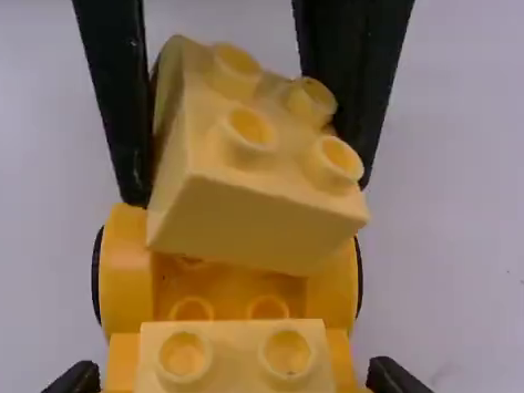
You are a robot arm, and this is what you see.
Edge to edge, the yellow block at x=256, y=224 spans 3.4cm.
